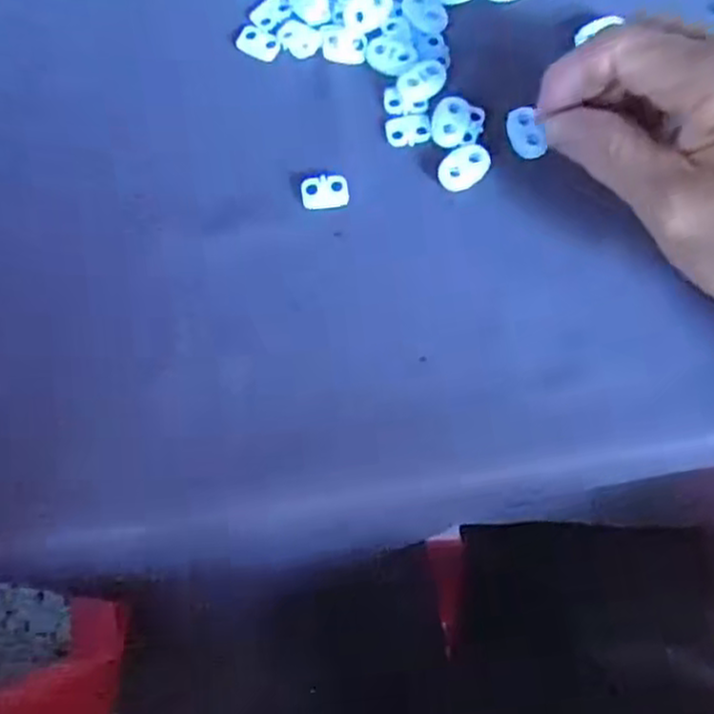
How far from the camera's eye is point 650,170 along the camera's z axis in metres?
0.248

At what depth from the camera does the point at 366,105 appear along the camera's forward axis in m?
0.315

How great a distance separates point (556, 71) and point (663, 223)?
0.220 ft

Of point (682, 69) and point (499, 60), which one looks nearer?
point (682, 69)

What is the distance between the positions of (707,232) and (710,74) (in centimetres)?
4.8

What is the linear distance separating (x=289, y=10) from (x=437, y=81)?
0.246 feet

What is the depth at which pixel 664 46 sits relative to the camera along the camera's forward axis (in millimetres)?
234

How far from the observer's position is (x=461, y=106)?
308mm

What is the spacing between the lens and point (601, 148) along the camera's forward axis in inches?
10.19

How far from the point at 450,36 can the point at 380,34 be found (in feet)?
0.100

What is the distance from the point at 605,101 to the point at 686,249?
63 mm

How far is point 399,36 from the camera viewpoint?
0.318m

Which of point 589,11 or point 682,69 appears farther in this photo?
point 589,11

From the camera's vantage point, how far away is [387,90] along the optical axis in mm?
313

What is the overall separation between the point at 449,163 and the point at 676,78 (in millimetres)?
95

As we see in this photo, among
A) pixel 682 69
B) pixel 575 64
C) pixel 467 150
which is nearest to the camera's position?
pixel 682 69

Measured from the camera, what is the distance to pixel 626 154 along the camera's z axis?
0.253 m

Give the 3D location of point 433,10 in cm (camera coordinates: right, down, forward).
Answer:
(3.3, -14.9, 31.9)

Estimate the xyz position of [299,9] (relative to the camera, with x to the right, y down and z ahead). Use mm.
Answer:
(-25, -152, 324)

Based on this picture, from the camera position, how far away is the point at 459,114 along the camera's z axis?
30.8cm

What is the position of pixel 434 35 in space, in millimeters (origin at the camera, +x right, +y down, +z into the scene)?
(33, -138, 319)

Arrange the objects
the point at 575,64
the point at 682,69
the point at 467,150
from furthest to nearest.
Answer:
the point at 467,150
the point at 575,64
the point at 682,69

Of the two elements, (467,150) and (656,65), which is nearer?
(656,65)
